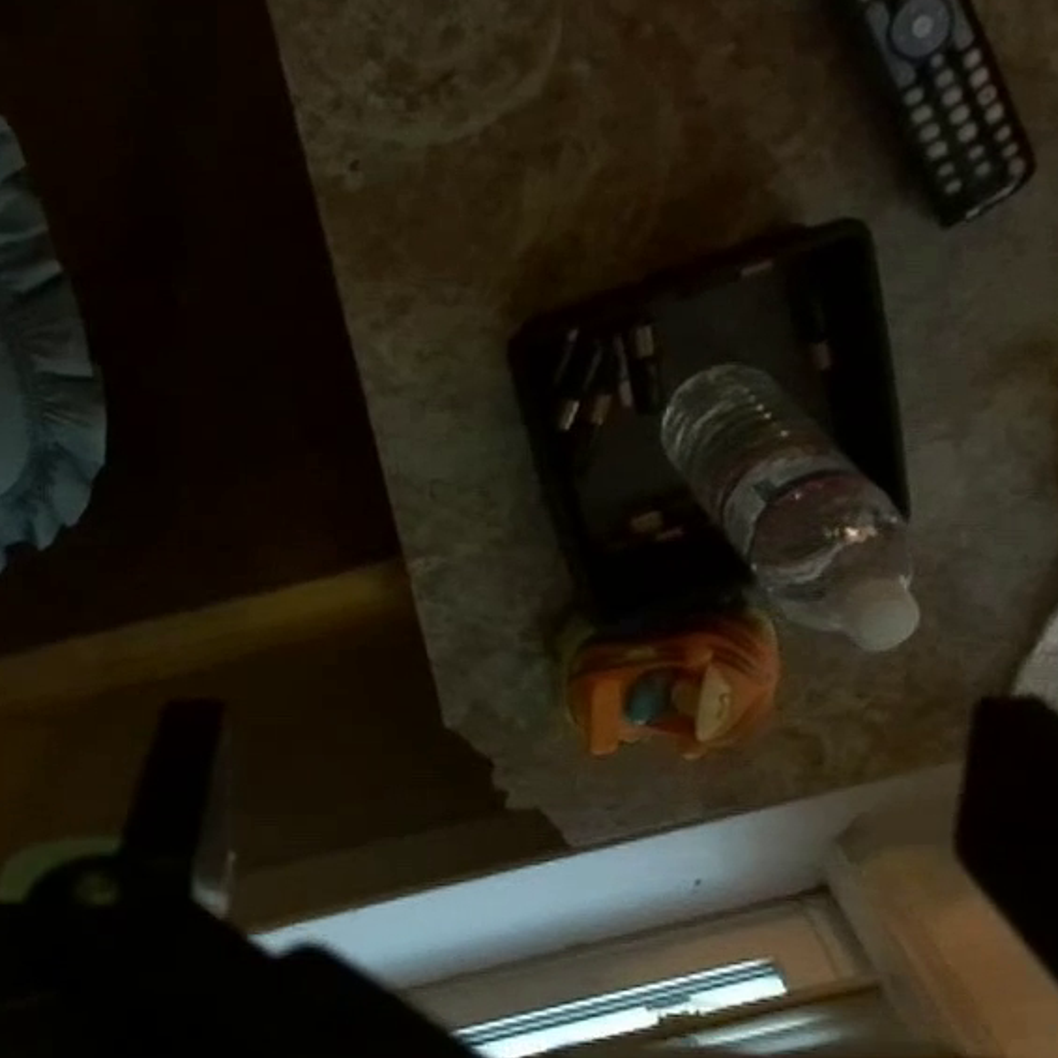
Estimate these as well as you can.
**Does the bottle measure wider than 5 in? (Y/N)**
N.

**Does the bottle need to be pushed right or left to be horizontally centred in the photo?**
Left.

